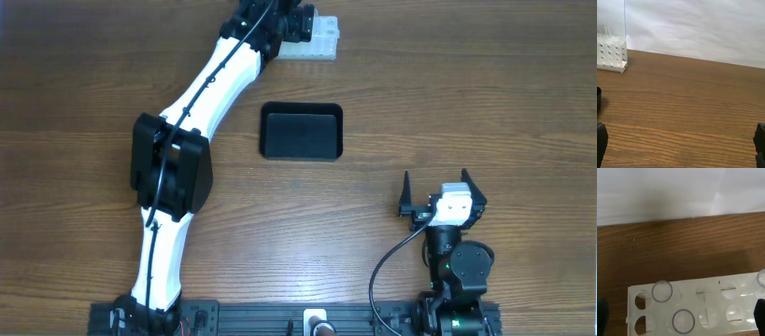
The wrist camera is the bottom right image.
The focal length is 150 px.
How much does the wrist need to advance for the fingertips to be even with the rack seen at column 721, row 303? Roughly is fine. 4 centimeters forward.
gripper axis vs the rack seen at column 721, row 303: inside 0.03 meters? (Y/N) N.
